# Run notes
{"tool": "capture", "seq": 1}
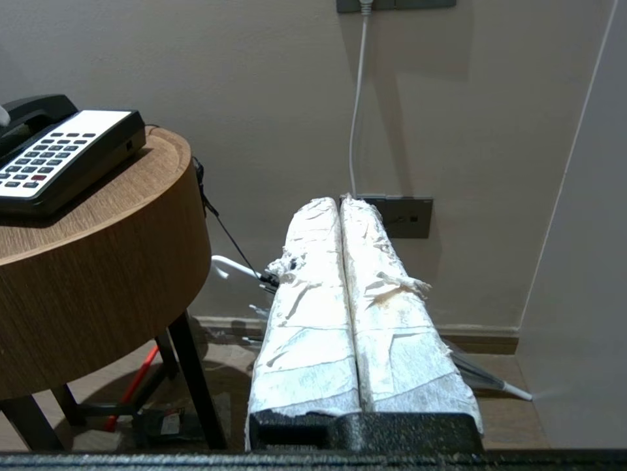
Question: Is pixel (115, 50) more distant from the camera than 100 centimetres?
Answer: no

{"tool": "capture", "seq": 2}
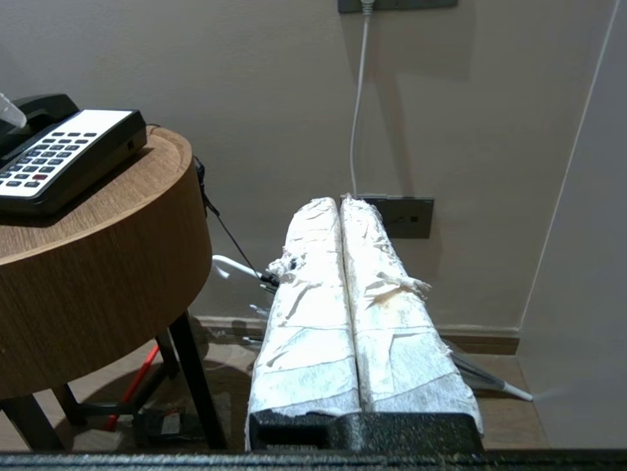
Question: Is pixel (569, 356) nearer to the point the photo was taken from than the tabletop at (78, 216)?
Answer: no

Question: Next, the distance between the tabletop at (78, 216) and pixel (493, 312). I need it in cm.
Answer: about 85.9 centimetres

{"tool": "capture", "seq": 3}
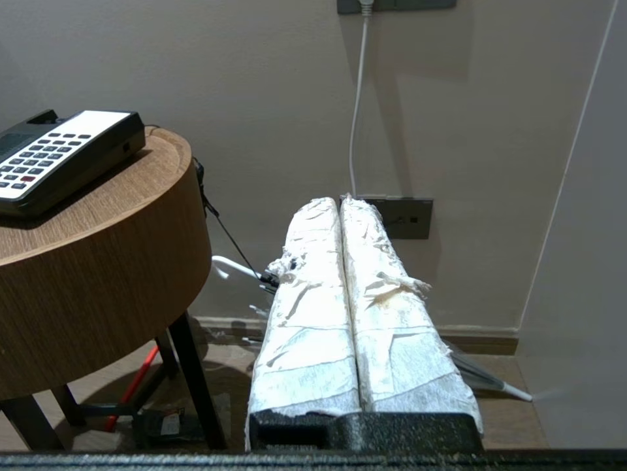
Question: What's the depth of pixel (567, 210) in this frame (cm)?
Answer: about 73.1 centimetres

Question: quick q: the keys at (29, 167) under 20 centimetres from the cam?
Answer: no

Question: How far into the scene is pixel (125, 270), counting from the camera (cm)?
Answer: about 42.5 centimetres

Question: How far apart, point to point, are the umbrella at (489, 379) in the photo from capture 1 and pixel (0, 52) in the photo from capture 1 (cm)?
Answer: about 111.7 centimetres

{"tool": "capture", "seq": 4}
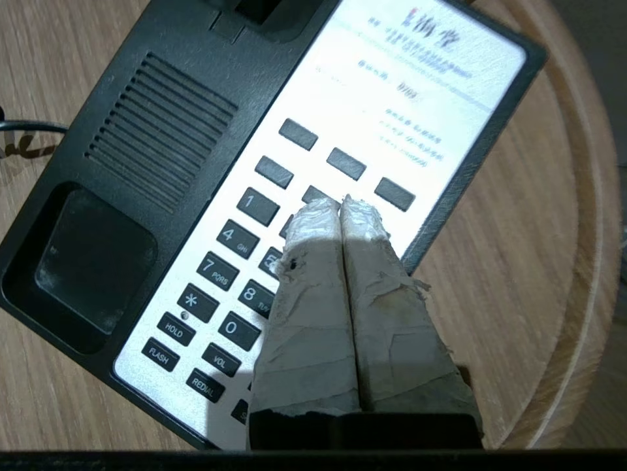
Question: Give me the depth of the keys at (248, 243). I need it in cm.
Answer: about 16.3 centimetres

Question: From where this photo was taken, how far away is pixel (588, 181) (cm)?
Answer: about 21.0 centimetres

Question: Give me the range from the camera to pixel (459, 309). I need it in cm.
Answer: about 20.6 centimetres

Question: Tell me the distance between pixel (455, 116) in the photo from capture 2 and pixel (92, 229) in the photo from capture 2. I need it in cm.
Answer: about 57.5 centimetres

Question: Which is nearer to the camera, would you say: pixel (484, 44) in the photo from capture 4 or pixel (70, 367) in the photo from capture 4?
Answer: pixel (484, 44) in the photo from capture 4

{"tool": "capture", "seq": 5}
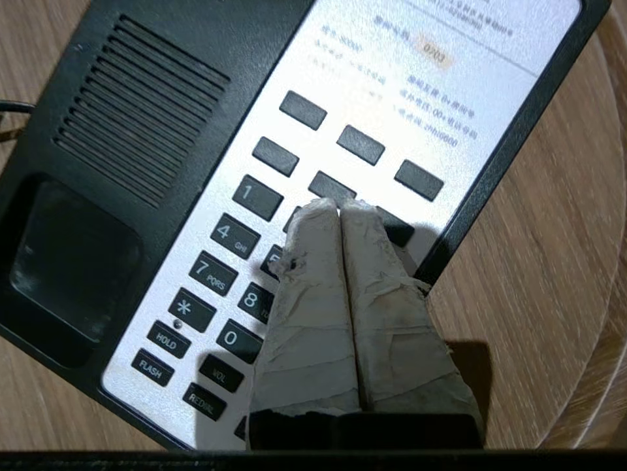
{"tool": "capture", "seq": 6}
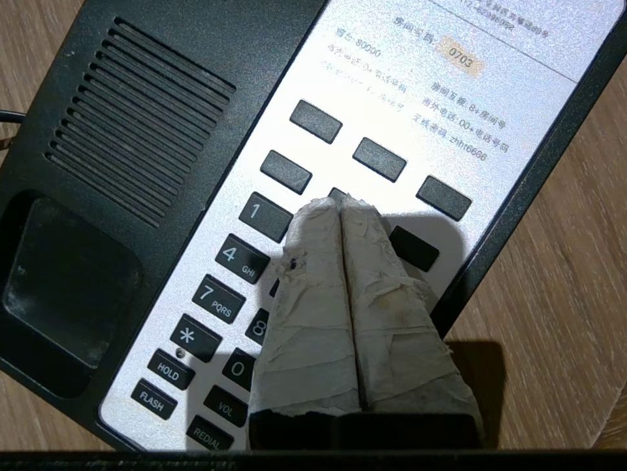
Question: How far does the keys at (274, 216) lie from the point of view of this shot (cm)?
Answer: about 12.6 centimetres

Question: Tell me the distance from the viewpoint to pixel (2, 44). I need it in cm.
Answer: about 16.9 centimetres

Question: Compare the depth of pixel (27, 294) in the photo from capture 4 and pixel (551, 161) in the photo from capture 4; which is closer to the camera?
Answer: pixel (27, 294) in the photo from capture 4

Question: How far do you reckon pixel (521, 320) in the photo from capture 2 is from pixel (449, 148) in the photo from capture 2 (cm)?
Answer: about 47.1 centimetres

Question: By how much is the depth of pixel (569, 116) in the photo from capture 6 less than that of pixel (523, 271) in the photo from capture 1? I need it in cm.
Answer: 76.2 centimetres

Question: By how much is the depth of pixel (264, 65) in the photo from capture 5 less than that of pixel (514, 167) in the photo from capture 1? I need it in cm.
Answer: 61.2 centimetres

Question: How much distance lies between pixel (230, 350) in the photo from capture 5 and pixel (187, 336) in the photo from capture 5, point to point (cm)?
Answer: about 1.6 centimetres

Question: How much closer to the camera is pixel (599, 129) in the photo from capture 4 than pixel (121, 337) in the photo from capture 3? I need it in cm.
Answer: 23.6 centimetres

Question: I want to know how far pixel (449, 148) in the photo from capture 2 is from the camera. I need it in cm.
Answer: about 73.7 centimetres

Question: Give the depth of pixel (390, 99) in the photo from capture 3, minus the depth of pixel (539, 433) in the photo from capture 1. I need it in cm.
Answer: -15.9 centimetres

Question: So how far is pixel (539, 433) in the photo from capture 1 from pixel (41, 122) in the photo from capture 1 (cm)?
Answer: about 102.3 centimetres

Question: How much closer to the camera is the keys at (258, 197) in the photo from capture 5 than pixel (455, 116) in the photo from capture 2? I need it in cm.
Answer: 56.5 centimetres

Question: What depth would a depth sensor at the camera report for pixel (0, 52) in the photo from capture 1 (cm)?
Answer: about 70.0 centimetres

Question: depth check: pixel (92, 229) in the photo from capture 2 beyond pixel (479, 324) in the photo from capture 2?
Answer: no

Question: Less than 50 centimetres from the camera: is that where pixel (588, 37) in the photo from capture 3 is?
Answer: no

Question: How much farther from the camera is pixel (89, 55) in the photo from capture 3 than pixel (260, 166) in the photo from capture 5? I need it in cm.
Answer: 55.8 centimetres

